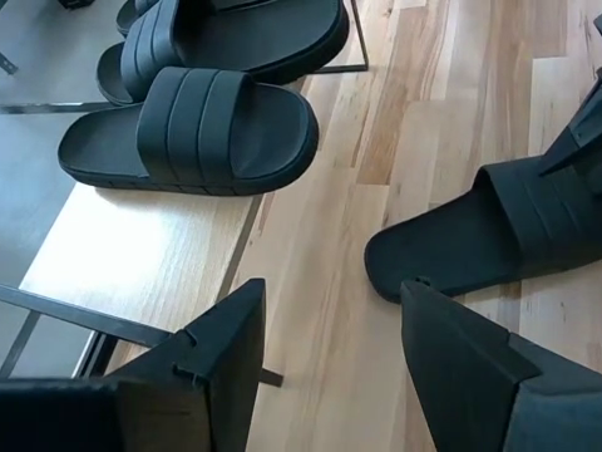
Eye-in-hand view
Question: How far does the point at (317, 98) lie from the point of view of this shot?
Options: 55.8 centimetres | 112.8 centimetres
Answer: 55.8 centimetres

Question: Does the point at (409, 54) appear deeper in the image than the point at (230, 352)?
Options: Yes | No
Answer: Yes

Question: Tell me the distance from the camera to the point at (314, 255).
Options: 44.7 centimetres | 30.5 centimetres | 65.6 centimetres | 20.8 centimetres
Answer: 44.7 centimetres

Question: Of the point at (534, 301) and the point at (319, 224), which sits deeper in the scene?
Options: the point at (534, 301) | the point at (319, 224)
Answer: the point at (319, 224)

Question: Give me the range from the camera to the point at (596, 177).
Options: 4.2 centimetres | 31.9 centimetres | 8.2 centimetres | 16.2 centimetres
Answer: 31.9 centimetres

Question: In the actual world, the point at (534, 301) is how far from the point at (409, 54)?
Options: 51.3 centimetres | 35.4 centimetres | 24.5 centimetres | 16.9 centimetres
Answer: 35.4 centimetres

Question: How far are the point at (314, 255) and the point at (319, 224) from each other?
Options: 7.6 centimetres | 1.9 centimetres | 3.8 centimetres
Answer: 3.8 centimetres

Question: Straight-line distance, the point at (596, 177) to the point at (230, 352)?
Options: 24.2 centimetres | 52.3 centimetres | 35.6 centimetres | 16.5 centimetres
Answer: 35.6 centimetres

